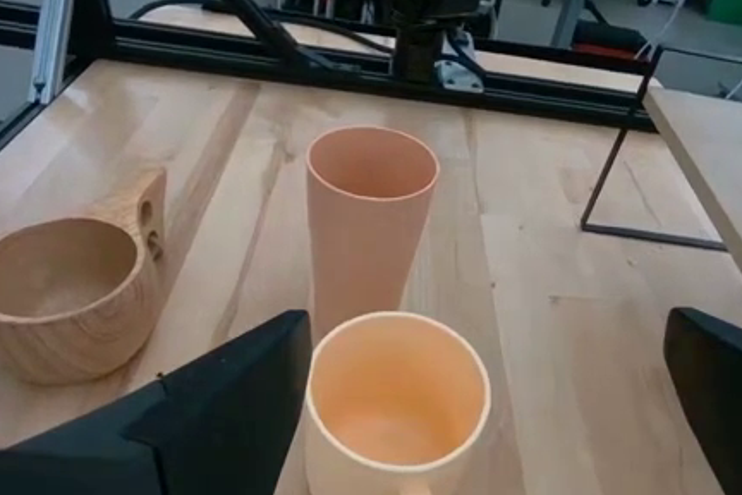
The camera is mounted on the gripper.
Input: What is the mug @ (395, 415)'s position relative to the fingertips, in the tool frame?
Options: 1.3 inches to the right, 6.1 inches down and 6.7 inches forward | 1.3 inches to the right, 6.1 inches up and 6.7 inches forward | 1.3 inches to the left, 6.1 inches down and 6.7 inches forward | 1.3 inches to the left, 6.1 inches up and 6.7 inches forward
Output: 1.3 inches to the left, 6.1 inches down and 6.7 inches forward
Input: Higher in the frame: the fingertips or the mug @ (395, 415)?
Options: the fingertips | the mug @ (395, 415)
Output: the fingertips
